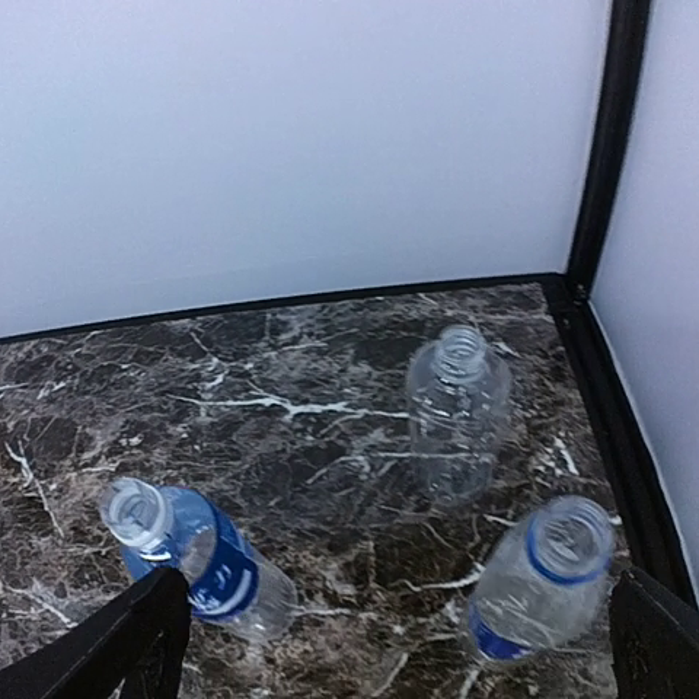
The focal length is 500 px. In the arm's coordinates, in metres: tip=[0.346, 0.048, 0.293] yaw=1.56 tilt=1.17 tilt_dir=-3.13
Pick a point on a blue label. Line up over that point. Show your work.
Blue label: at (487, 637)
Spot straight below the gripper: (419, 683)
Gap right in the image: about 0.037 m
Gap up in the image: about 0.016 m
Image right, in the arm's axes = (cos(yaw), sin(yaw)) = (cos(1.56), sin(1.56)) = (0.011, 1.000)
Image up, in the arm's axes = (-sin(yaw), cos(yaw)) = (-1.000, 0.011)
Move = gap right * image right + gap up * image up = 0.037 * (0.011, 1.000) + 0.016 * (-1.000, 0.011) = (-0.016, 0.037) m
Goal = tip + move = (0.346, 0.048) + (-0.016, 0.037) = (0.330, 0.085) m
Distance to move = sqrt((-0.016)^2 + 0.037^2) = 0.040 m
Lined up to begin with (within 0.02 m)? 0.040 >= 0.02, so no
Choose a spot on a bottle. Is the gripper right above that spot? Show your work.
Bottle: at (457, 379)
Spot straight below the gripper: (419, 683)
Gap right in the image: about 0.029 m
Gap up in the image: about 0.161 m
Image right, in the arm's axes = (cos(yaw), sin(yaw)) = (cos(1.56), sin(1.56)) = (0.011, 1.000)
Image up, in the arm's axes = (-sin(yaw), cos(yaw)) = (-1.000, 0.011)
Move = gap right * image right + gap up * image up = 0.029 * (0.011, 1.000) + 0.161 * (-1.000, 0.011) = (-0.161, 0.031) m
Goal = tip + move = (0.346, 0.048) + (-0.161, 0.031) = (0.185, 0.079) m
Distance to move = sqrt((-0.161)^2 + 0.031^2) = 0.164 m
Lined up (within 0.02 m)? 0.164 >= 0.02, so no
